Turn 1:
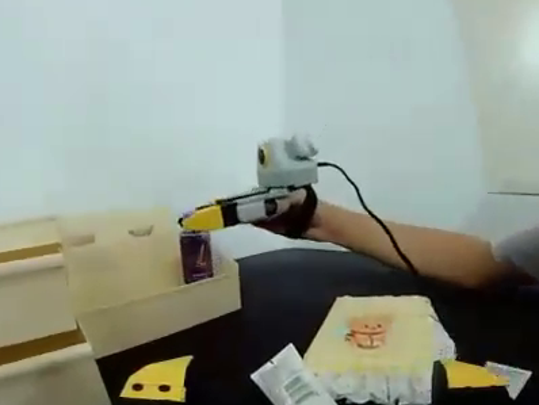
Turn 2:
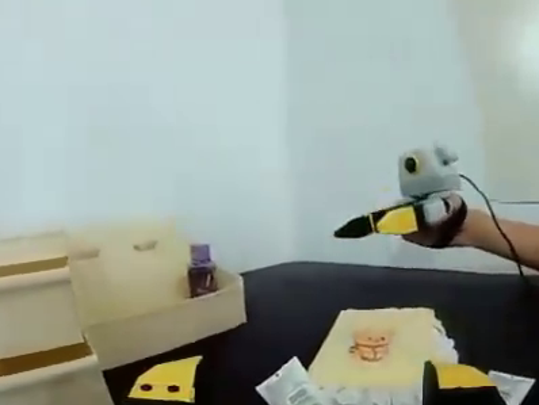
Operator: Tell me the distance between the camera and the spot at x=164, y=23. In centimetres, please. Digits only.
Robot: 53.3
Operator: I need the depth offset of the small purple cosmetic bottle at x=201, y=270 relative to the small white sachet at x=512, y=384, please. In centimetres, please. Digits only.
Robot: 22.7
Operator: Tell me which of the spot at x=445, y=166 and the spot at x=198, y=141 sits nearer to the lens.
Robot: spot at x=445, y=166
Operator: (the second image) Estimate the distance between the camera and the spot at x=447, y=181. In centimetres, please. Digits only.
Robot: 31.4
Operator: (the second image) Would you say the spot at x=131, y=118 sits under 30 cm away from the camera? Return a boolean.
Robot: False
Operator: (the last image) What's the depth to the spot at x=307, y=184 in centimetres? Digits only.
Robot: 75.4
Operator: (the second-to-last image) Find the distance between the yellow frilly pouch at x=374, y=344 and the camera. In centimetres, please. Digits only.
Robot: 20.6
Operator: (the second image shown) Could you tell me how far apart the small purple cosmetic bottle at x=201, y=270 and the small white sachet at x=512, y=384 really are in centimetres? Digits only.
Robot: 36.0
